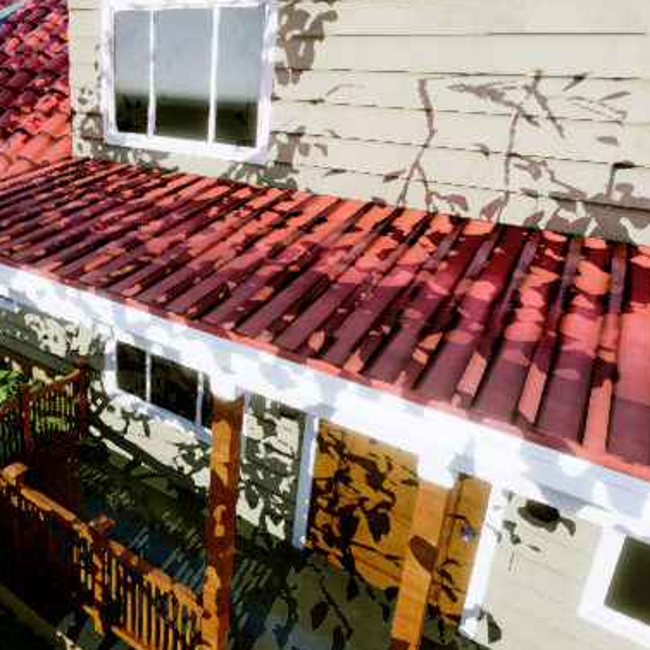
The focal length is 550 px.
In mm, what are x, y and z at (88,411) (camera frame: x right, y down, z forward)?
(-2994, 1078, 6728)

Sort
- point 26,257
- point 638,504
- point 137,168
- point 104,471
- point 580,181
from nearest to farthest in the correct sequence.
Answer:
point 638,504, point 26,257, point 580,181, point 137,168, point 104,471

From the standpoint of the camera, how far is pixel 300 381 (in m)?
2.67

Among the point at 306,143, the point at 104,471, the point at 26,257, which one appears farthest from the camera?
the point at 104,471

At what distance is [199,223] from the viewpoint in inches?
156

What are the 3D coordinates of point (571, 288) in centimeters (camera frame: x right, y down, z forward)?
(132, -22, 326)

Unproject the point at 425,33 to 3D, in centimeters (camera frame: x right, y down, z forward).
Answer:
(68, -205, 382)

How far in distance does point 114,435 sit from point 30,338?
2.97 m

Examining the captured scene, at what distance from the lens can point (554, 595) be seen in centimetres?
474

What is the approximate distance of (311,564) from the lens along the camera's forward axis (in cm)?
561

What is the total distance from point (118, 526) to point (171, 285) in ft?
11.6

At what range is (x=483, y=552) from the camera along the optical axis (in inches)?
192

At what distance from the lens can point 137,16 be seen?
4.80m

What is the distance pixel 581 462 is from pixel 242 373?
1.48 metres

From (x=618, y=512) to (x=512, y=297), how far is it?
3.88 ft

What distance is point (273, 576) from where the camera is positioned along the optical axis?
5399mm

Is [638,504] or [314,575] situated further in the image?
[314,575]

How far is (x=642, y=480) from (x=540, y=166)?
2320mm

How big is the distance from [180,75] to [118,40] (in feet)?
2.81

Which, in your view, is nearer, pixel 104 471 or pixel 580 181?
pixel 580 181

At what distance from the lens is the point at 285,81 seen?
4.35 m

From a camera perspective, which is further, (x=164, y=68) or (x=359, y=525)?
(x=359, y=525)

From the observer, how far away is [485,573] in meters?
4.93
